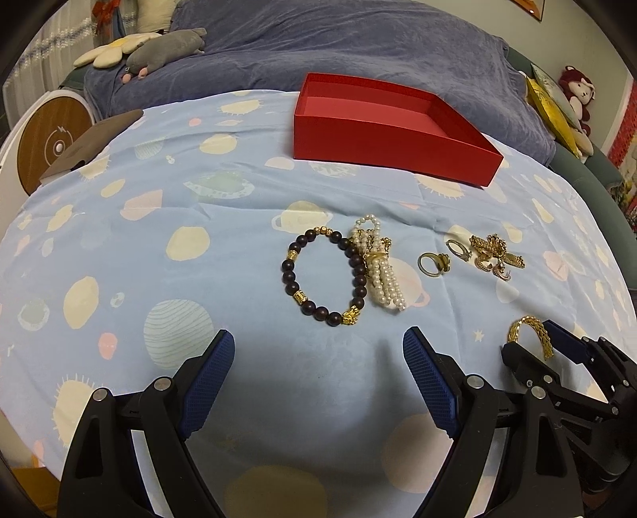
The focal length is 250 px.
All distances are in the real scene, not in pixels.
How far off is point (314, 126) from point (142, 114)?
405mm

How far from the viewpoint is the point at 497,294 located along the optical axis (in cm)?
16.1

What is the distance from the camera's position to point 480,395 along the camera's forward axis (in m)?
0.062

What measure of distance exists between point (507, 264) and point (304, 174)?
211 millimetres

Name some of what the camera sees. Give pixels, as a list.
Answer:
- dark bead bracelet [324, 279]
- pearl bracelet [378, 271]

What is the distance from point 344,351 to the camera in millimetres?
131

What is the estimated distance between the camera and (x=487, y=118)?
684 mm

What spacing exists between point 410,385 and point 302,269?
98 millimetres

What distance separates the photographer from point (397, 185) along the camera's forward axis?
0.737 ft

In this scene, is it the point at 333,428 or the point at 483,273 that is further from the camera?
the point at 483,273

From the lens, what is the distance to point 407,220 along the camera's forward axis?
0.191 metres

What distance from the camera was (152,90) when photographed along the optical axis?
0.607 m

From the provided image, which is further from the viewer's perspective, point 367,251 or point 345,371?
point 367,251

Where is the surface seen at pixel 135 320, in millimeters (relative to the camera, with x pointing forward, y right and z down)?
(125, -120, 34)

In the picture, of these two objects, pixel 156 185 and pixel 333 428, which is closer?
pixel 333 428

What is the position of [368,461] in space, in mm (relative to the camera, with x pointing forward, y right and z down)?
(96, 25, 99)

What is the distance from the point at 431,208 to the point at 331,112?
0.767 ft

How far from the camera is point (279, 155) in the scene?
0.775 feet
